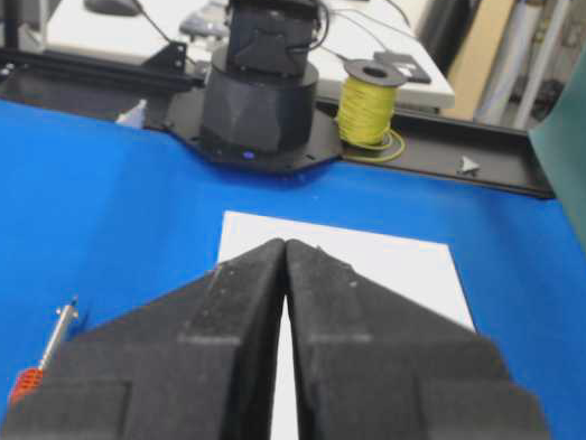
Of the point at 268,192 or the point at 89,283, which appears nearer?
the point at 89,283

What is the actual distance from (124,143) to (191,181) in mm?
101

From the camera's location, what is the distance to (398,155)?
890 mm

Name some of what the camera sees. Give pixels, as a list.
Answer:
- soldering iron (48, 356)

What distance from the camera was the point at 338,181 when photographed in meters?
0.80

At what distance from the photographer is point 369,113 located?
2.752 ft

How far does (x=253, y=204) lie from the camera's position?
2.396ft

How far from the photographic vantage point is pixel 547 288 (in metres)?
0.69

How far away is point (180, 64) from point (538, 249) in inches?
20.11

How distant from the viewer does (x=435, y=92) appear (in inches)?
45.80

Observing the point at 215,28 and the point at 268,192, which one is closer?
the point at 268,192

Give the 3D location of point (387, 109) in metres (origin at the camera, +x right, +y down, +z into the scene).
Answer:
(0.109, -0.129, 0.847)

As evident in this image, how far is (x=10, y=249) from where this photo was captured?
603 mm

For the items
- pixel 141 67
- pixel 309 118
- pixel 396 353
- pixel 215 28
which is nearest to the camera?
pixel 396 353

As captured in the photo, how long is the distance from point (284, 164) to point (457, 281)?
222 millimetres

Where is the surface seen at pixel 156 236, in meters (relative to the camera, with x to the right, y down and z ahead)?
(-0.123, 0.015, 0.655)

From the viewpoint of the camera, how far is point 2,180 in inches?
27.11
